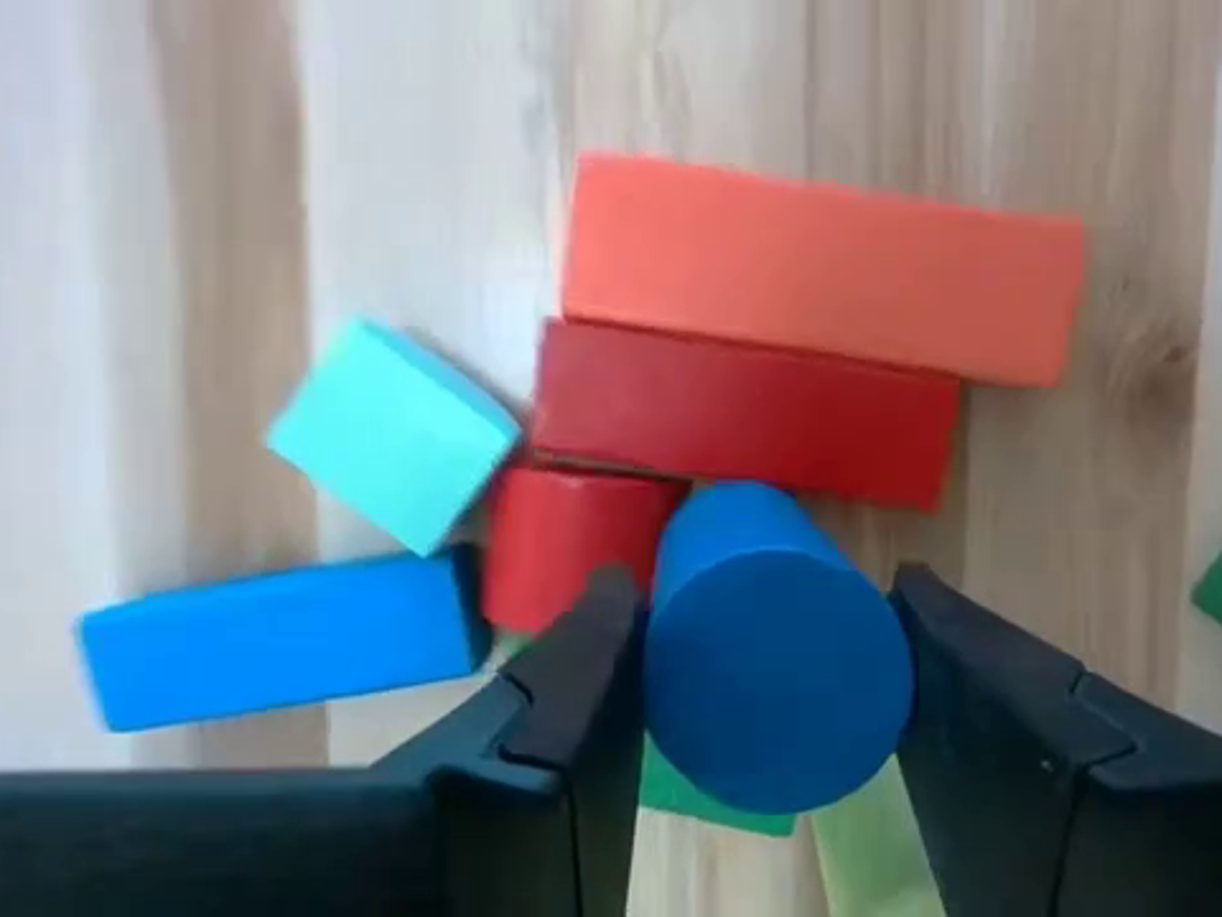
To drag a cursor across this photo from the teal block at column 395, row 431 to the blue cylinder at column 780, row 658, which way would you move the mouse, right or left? right
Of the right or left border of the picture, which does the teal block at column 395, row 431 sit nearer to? left
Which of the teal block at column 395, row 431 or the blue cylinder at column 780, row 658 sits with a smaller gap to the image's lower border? the blue cylinder
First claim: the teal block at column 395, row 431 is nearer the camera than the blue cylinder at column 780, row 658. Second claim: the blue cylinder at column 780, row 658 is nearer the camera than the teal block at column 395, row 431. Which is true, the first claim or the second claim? the second claim
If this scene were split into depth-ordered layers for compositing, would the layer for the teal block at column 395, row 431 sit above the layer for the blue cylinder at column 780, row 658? no
